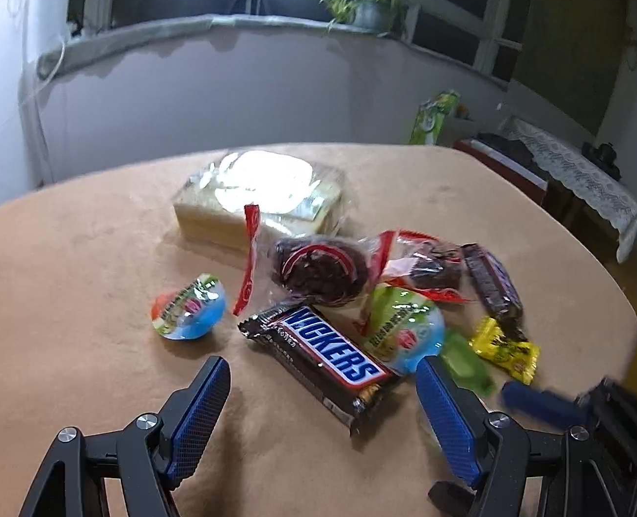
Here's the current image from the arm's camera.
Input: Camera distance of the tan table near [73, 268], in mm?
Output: ~161 millimeters
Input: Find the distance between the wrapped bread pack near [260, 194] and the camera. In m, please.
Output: ~0.192 meters
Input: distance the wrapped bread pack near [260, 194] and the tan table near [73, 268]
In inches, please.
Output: ~5.7 inches
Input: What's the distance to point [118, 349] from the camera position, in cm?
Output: ~12.6 centimeters
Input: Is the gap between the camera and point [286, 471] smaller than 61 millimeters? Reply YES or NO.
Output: NO
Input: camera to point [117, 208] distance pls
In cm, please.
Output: ~21.7 centimeters
